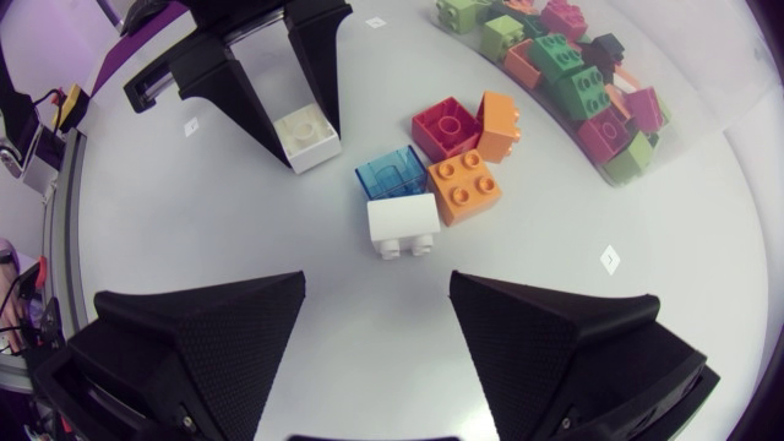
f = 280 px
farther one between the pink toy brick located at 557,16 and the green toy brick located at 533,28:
The green toy brick
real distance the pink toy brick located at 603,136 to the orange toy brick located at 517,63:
3 inches
